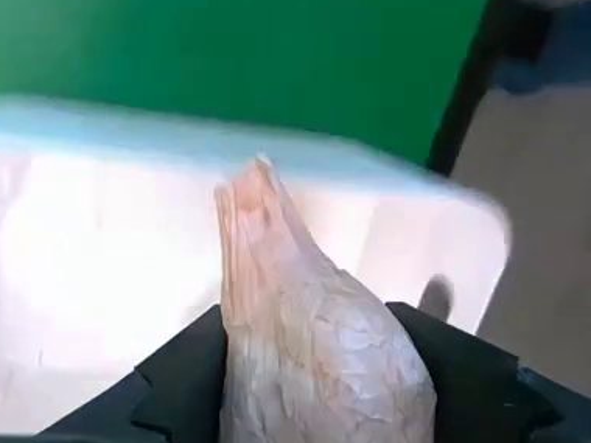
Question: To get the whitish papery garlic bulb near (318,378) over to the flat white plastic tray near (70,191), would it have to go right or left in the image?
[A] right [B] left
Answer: [B]

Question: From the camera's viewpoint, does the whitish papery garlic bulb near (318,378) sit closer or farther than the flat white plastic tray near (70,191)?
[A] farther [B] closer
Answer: [B]

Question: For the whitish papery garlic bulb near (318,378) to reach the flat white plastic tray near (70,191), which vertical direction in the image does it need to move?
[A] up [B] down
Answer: [A]

